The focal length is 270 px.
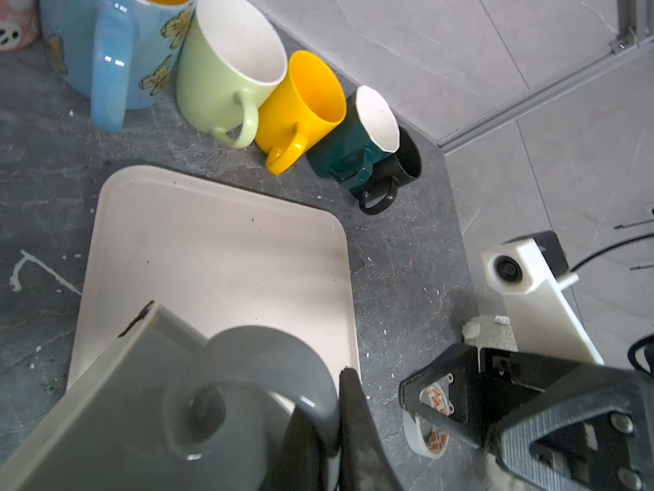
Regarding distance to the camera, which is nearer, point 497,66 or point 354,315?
point 354,315

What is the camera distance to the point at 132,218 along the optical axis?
0.23 metres

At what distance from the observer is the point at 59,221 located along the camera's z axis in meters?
0.21

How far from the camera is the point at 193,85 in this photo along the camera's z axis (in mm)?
240

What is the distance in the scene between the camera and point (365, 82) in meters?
0.58

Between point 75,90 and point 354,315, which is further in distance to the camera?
point 354,315

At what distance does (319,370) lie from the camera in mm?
78

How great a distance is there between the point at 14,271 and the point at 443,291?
1.951 ft

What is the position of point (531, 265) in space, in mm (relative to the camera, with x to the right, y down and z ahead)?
(134, 12, 178)

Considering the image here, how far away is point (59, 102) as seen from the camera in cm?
22.2

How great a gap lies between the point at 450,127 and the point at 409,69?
257 mm

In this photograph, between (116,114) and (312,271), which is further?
(312,271)

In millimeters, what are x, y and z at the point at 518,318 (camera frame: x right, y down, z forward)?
(138, 49, 197)

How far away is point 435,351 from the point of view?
19.57 inches

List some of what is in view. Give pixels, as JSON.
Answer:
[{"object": "mug", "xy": [110, 408]}]

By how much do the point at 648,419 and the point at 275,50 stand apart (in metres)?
0.35

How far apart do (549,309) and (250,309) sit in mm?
248

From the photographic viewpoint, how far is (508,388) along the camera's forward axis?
0.647ft
